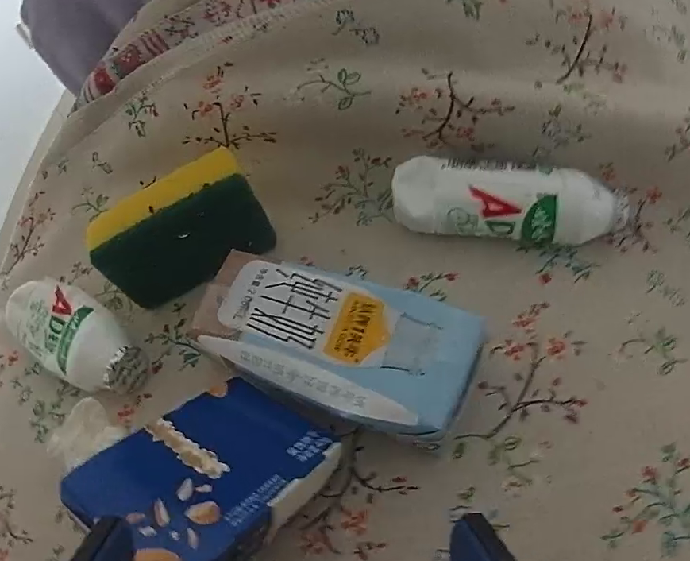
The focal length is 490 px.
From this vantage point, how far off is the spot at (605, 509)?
about 162 mm

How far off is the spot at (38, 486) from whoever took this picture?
about 211 mm

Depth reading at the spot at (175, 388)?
about 229 mm

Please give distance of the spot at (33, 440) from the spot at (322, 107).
about 241 mm

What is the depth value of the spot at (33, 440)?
about 229 mm

